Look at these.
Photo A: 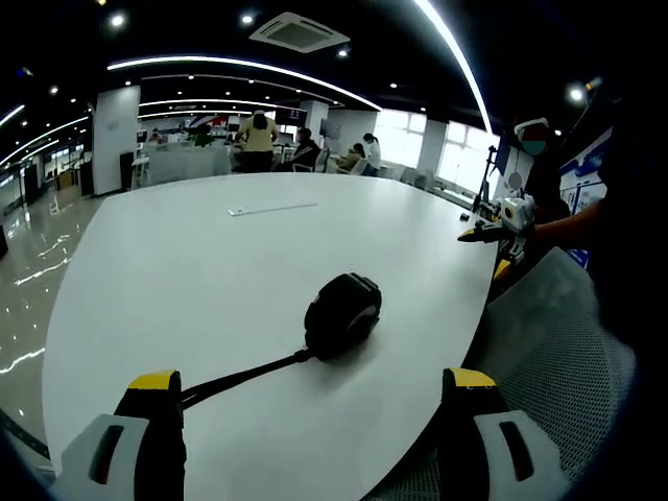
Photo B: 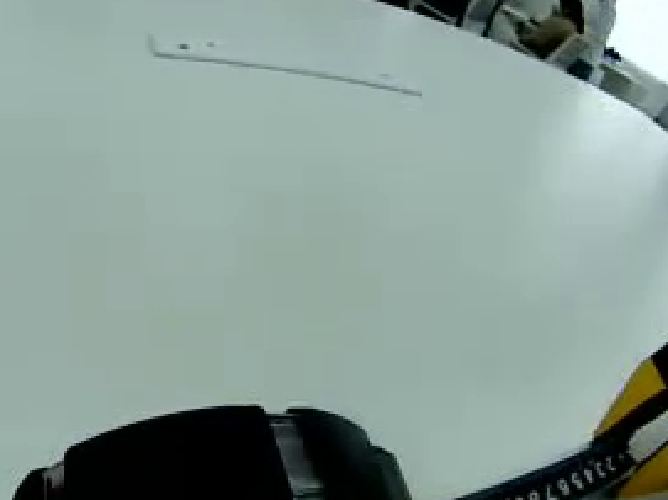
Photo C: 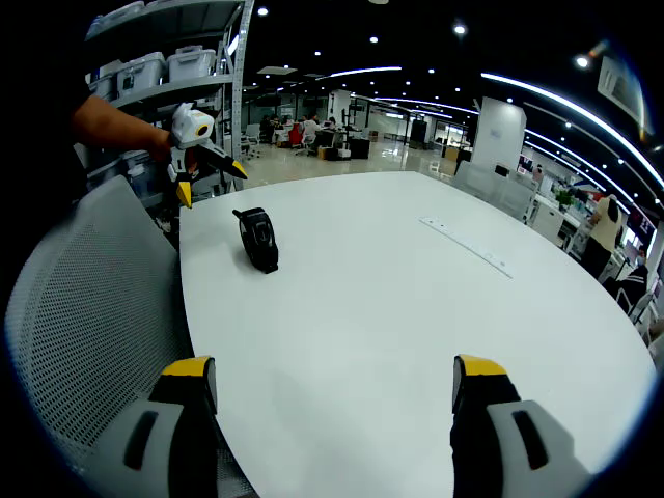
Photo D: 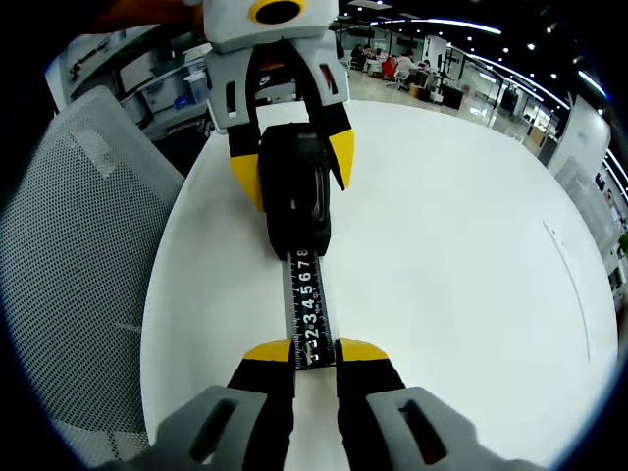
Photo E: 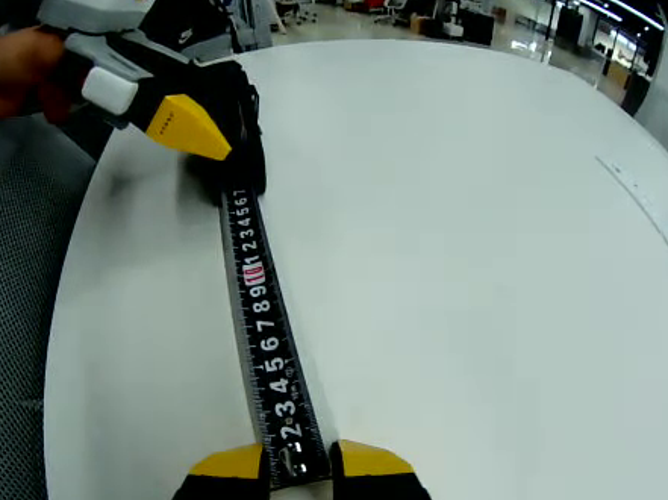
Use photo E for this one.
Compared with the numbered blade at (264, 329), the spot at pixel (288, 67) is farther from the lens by 10.6 inches.
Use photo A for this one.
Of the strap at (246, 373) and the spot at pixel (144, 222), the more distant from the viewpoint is the spot at pixel (144, 222).
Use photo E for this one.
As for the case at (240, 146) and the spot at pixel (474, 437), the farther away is the case at (240, 146).
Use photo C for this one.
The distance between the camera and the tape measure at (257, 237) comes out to 12.9 inches.
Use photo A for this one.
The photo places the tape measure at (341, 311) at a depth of 8.0 inches.
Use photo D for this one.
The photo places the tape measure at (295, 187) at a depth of 4.8 inches.
